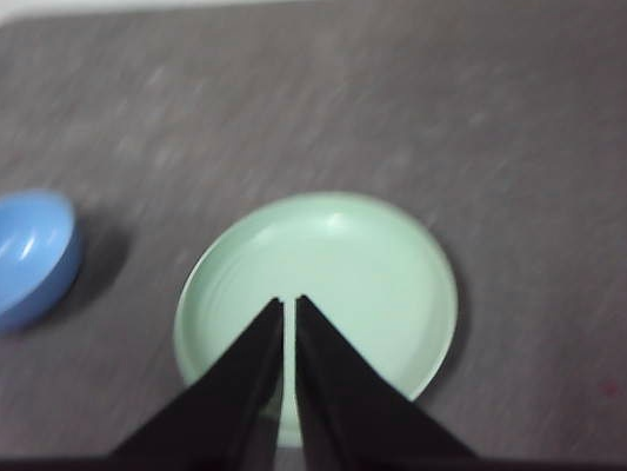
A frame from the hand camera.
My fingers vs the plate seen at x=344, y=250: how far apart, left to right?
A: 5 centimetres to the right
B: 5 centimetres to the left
A
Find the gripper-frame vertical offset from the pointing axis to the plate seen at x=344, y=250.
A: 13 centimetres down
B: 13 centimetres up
A
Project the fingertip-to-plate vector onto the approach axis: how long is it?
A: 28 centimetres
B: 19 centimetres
A
